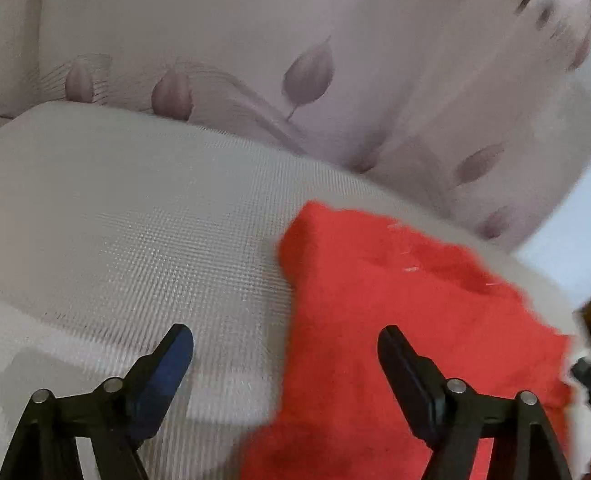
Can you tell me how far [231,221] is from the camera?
0.689 ft

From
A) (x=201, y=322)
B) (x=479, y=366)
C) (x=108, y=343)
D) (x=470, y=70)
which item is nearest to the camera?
(x=108, y=343)

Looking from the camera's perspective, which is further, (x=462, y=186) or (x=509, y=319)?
(x=462, y=186)

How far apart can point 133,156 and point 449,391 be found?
285 millimetres

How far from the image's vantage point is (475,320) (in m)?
0.21

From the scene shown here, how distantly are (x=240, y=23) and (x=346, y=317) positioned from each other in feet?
1.00

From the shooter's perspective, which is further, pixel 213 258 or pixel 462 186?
pixel 462 186

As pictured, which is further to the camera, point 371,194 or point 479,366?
point 371,194

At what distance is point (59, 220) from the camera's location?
0.15 m

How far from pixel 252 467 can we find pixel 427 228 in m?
0.32

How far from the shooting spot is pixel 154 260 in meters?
0.16

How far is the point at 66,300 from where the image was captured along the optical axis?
0.377 ft

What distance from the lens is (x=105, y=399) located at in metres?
0.06

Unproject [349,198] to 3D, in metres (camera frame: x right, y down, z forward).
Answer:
(0.060, -0.046, 0.302)

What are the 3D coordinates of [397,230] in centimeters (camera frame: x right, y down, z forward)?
(9.6, -0.9, 25.0)

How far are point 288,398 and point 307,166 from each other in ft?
0.83

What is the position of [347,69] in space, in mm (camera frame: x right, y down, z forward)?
(60, -194, 271)

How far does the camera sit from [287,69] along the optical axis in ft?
0.90

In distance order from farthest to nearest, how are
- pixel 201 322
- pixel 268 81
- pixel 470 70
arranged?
1. pixel 268 81
2. pixel 470 70
3. pixel 201 322

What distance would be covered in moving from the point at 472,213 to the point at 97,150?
498 millimetres

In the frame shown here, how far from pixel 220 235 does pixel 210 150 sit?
125mm

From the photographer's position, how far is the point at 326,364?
13.9 cm

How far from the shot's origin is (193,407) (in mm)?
109
